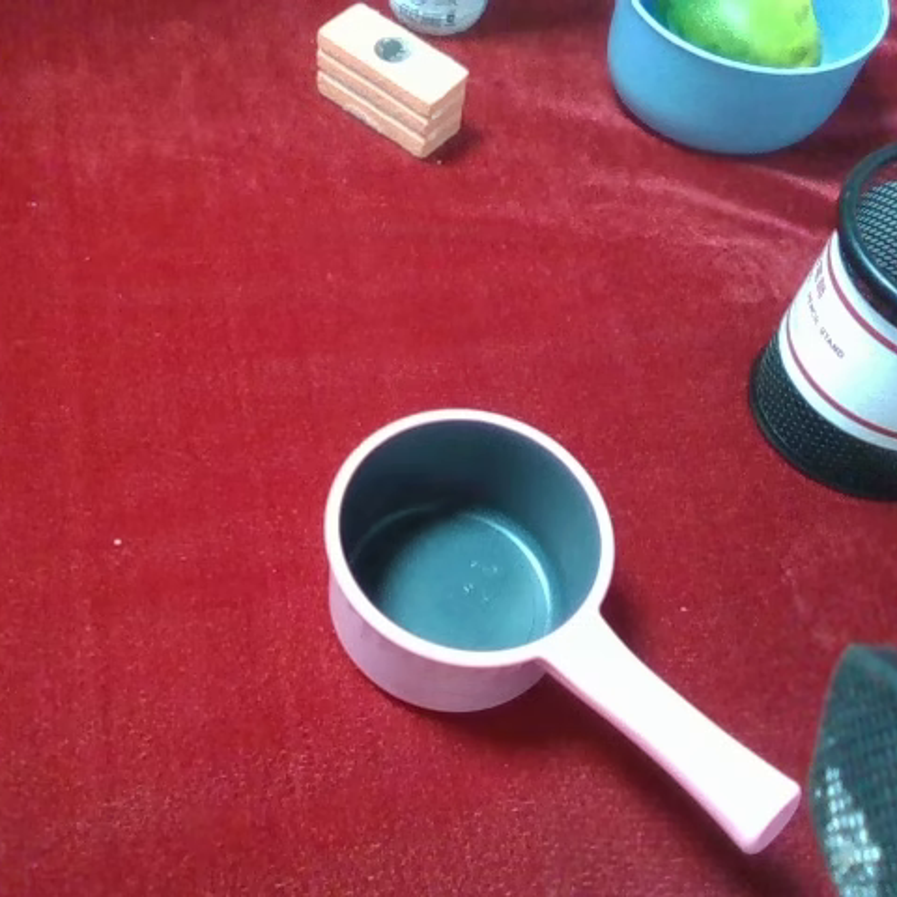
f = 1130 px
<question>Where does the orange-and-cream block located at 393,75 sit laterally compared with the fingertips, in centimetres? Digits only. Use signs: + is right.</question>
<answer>+3.4</answer>
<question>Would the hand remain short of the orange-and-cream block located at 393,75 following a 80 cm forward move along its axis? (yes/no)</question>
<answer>no</answer>
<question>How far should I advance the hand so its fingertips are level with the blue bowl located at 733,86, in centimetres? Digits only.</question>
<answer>38.7</answer>
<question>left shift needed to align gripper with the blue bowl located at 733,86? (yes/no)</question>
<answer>no</answer>
